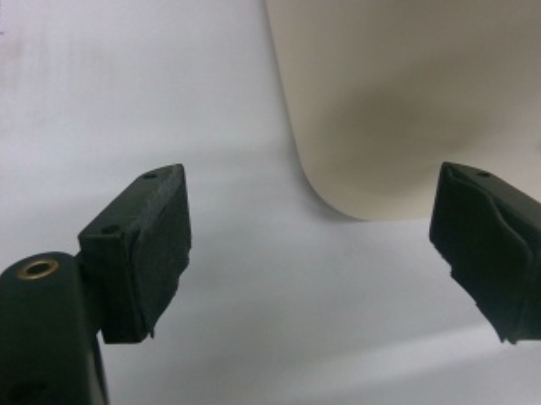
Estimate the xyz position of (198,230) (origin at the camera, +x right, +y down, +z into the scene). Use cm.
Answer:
(-3.0, 1.2, 15.7)

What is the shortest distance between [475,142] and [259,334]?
0.340 ft

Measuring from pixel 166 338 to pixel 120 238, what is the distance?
83 millimetres

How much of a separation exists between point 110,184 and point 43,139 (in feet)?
0.118

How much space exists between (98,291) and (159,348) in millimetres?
74

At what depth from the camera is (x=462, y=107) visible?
82 mm

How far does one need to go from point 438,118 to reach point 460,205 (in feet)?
0.075

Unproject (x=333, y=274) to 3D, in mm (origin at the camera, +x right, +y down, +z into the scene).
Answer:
(28, 31, 158)

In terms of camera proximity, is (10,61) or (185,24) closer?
(10,61)

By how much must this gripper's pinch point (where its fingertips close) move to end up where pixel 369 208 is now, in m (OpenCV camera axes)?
(0.026, 0.000, 0.039)

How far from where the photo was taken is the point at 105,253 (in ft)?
0.237

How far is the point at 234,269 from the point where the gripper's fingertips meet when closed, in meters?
0.057

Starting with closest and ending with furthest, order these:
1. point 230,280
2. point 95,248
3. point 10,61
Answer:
point 95,248
point 230,280
point 10,61

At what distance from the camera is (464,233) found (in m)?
0.092

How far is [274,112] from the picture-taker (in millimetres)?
183

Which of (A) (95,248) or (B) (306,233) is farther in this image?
(B) (306,233)

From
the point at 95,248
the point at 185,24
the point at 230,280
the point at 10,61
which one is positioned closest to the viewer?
the point at 95,248

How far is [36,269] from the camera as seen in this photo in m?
0.072

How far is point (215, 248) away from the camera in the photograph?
0.155 m

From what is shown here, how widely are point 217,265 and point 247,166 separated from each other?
0.157 ft

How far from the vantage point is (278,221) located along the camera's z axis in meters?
0.163

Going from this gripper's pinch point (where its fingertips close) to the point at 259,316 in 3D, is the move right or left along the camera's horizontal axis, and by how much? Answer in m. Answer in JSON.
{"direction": "left", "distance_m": 0.019}

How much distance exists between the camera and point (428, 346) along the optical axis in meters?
0.153

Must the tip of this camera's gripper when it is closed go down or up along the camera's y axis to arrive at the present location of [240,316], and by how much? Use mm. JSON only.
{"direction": "down", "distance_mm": 43}

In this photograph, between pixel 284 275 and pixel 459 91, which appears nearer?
pixel 459 91

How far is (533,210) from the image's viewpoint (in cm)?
7.7

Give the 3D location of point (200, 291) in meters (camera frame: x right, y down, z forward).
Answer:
(-0.028, 0.036, 0.148)
